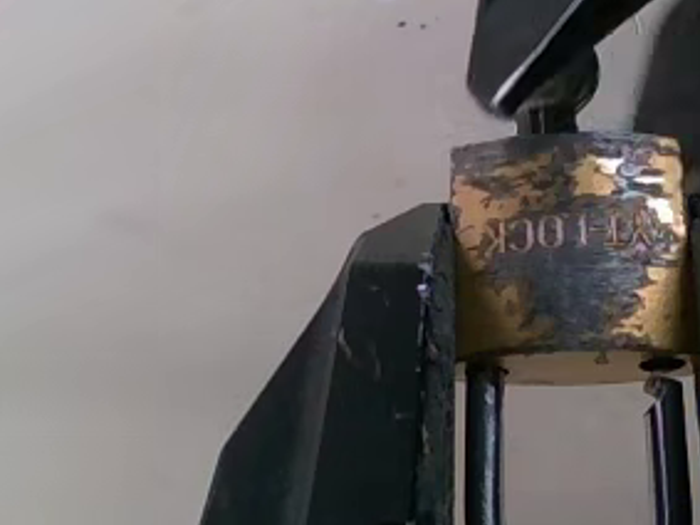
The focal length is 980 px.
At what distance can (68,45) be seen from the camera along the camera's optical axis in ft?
0.76

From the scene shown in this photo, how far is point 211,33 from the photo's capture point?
0.23 m

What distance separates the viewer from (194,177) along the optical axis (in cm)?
20.2

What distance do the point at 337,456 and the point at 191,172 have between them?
145 millimetres

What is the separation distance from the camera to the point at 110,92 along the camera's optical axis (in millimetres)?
221

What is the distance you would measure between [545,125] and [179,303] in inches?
3.90

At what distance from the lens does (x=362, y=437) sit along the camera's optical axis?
0.215 ft

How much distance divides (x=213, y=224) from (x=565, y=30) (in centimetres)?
10.9

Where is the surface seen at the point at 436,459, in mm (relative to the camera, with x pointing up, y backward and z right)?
(-13, -69, 6)

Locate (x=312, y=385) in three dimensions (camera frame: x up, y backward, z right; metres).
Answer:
(-0.009, -0.072, -0.002)

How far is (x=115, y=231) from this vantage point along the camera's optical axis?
19.8 cm

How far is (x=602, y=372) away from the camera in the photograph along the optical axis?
0.10 m

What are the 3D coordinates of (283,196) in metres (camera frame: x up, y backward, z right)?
(0.013, -0.195, -0.013)

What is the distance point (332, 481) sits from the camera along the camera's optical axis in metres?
0.06

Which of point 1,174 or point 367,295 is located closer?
point 367,295

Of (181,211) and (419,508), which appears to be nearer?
(419,508)

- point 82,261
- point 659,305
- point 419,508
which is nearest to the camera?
point 419,508

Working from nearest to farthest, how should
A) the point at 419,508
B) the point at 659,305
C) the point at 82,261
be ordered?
the point at 419,508 → the point at 659,305 → the point at 82,261

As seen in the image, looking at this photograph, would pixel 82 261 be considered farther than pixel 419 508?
Yes

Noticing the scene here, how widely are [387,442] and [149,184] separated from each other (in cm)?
14.8

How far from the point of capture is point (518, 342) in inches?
3.61

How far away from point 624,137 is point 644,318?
1.8 cm
